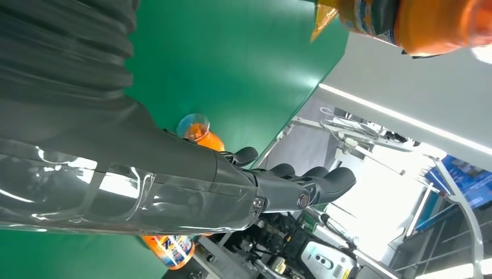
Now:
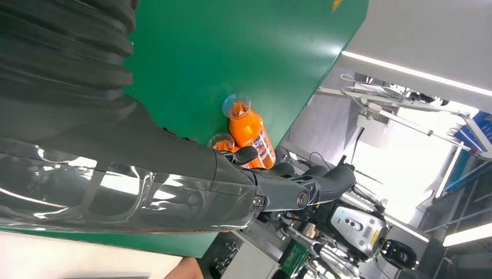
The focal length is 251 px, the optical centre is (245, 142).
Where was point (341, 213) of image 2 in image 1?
[312, 249]
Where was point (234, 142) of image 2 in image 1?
hidden
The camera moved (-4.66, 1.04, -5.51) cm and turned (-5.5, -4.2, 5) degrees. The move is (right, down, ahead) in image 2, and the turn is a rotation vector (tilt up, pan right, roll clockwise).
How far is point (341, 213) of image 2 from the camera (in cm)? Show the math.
Match in image 1: (312, 249)
Lens distortion: small
With the camera's turn undone = (312, 249) rotated by (5.5, 4.2, -5) degrees = (337, 217)
Disparity in x = 337 - 341 = -4 px, too small to triangulate
Depth by eye ~ 174.9 cm
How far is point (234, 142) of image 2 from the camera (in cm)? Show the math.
Match in image 1: hidden, so can't triangulate
Depth by eye ~ 58.5 cm
